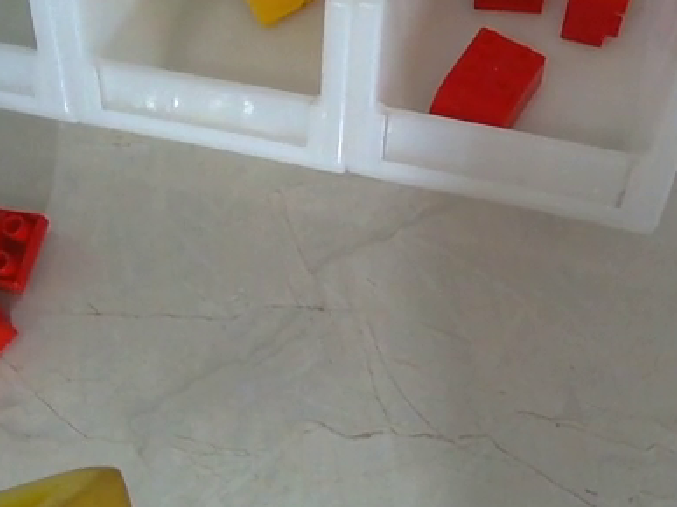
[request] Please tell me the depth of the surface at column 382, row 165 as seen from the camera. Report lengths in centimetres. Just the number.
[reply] 26.4
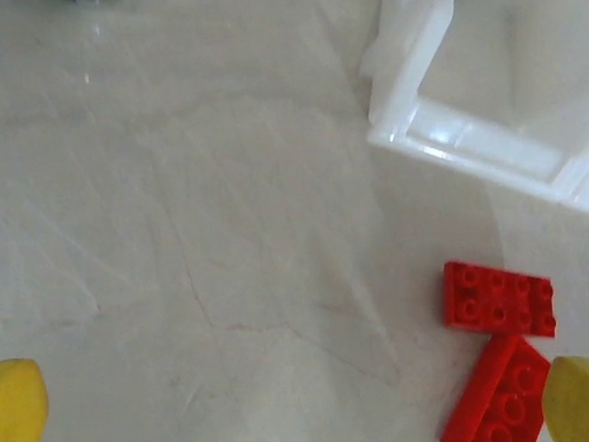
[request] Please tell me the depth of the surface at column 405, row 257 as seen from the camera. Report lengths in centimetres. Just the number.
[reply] 26.3
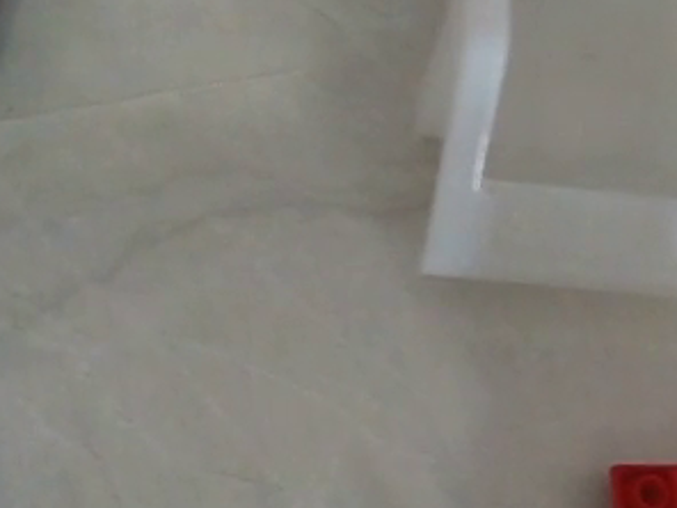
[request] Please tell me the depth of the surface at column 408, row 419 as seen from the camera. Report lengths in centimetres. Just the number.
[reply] 25.7
